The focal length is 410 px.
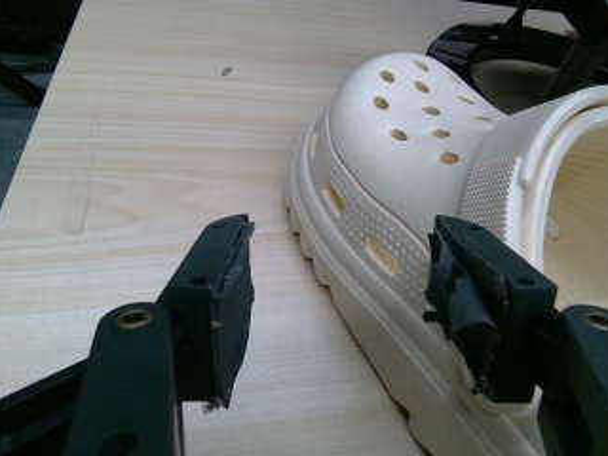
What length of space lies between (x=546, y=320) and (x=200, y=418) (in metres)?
0.119

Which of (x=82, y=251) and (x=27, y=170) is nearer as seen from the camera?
(x=82, y=251)

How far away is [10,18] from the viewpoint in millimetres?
1204

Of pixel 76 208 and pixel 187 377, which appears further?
pixel 76 208

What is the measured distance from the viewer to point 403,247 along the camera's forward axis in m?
0.142

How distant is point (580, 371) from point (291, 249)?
15.1 cm

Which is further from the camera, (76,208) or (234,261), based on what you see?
(76,208)

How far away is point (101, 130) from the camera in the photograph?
0.239 meters

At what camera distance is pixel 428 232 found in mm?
131

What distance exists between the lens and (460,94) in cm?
19.6

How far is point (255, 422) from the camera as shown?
5.78 inches

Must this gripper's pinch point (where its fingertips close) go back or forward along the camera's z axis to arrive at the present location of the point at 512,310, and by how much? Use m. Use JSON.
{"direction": "back", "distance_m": 0.042}

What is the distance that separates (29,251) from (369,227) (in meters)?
0.146

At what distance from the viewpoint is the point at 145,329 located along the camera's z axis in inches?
2.57

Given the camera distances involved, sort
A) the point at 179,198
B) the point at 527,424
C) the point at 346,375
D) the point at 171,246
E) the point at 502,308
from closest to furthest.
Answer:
1. the point at 502,308
2. the point at 527,424
3. the point at 346,375
4. the point at 171,246
5. the point at 179,198

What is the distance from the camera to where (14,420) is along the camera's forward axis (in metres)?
0.061

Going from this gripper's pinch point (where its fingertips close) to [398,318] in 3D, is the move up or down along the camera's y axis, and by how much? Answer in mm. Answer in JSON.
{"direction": "down", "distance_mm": 25}

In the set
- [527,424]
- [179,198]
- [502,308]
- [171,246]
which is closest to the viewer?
[502,308]

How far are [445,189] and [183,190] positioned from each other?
0.137 m

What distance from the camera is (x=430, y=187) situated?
14.0 cm

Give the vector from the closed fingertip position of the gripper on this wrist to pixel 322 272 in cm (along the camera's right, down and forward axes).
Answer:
(-0.3, 1.2, 7.0)

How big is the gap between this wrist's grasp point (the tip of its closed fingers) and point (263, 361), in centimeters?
7.2

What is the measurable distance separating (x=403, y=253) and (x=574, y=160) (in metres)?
0.079

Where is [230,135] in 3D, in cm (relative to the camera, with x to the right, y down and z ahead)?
(-4.5, -5.7, 25.5)

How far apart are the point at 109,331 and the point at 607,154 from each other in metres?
0.167

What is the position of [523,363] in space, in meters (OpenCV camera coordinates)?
(0.040, 0.025, 0.075)

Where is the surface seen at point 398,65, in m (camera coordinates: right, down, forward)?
(0.046, -0.079, 0.200)
